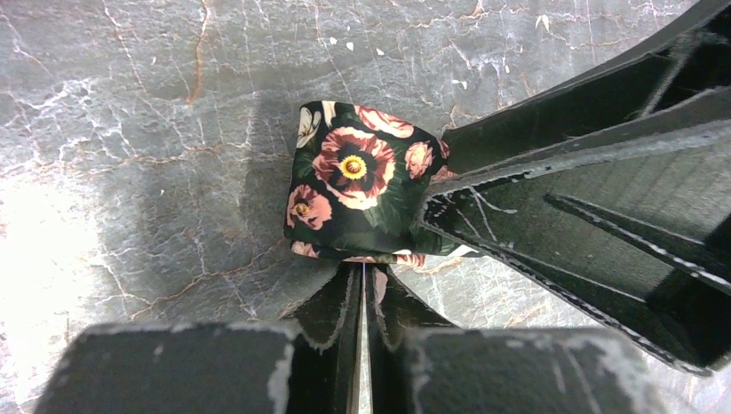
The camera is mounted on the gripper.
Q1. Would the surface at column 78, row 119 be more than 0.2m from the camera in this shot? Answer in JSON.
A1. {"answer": false}

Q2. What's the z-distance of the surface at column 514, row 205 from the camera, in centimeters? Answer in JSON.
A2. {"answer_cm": 10.3}

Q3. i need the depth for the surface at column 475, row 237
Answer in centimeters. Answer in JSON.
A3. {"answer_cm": 11.1}

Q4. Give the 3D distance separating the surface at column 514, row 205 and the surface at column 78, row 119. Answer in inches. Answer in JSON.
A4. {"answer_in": 4.8}

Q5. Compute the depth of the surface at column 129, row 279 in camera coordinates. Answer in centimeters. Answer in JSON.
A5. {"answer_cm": 11.4}

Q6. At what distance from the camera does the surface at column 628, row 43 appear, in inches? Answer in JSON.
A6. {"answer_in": 9.8}

